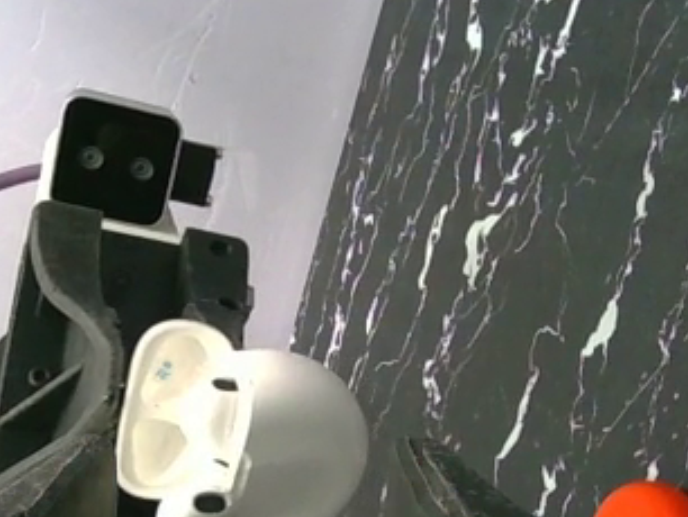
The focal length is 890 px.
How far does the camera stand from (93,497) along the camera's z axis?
0.126 meters

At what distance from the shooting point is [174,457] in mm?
182

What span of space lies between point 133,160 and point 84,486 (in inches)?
8.27

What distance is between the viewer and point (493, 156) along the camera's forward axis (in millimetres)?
497

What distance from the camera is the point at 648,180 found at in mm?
371

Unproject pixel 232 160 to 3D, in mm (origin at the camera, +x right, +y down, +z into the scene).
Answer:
(-91, -79, 731)

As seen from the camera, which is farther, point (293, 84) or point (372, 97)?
point (293, 84)

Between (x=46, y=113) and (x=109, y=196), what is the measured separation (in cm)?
40.1

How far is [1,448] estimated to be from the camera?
0.235 m

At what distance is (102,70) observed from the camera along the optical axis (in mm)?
685

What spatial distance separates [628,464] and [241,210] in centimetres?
46.2

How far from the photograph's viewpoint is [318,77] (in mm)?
738

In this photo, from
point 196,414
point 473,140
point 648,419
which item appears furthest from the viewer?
point 473,140

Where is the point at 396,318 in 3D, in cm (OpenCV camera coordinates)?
(3.3, 3.8, 56.4)

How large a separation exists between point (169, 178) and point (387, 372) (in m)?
0.272

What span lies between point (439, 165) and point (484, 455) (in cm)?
19.4

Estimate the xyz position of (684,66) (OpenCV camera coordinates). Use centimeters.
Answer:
(13.5, -7.6, 36.8)

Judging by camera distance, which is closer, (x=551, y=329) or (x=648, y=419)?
(x=648, y=419)

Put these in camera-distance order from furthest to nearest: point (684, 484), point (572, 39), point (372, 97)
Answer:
point (372, 97)
point (572, 39)
point (684, 484)

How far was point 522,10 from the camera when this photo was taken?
50.3 centimetres

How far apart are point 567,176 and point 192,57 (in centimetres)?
37.6

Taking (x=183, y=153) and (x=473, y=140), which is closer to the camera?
(x=183, y=153)

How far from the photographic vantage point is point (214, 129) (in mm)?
721
